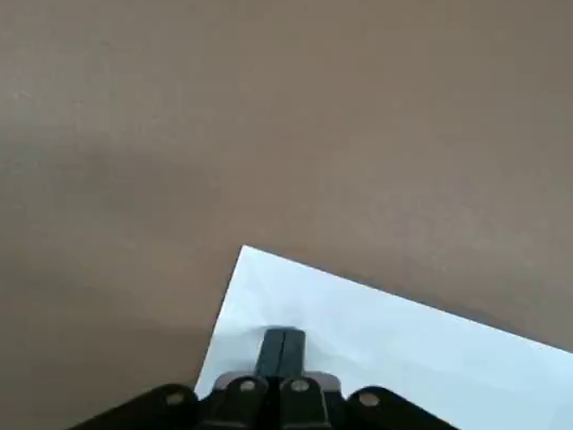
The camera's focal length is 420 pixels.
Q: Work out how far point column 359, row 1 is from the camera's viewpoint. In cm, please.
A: ~16 centimetres
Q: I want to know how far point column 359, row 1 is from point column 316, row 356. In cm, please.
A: ~14 centimetres
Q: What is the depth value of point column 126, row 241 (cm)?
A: ~15 centimetres
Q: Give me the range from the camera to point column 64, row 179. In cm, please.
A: ~15 centimetres
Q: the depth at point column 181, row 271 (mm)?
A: ~153 millimetres
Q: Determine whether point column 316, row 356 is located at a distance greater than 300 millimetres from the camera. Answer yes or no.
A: no
